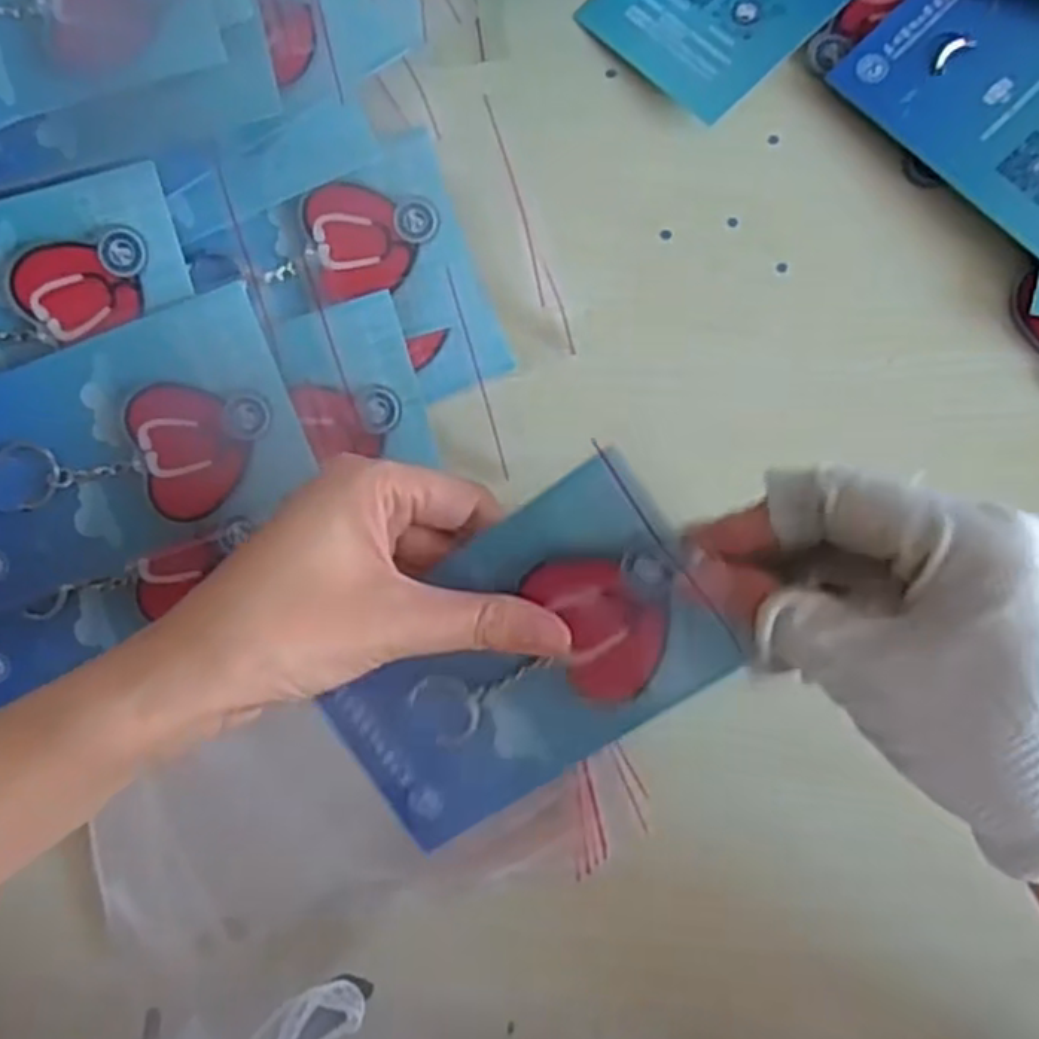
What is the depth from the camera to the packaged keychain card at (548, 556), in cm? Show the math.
Opposite edges: (359, 766), (681, 547)
Real size across the view ≈ 12.6 cm
Size in the image = sqrt((681 - 359)^2 + (766 - 547)^2) = 389 px
Focal length ≈ 960 px
Depth = focal length * real size / size in the image = 960 * 12.6 / 389 = 31.1 cm
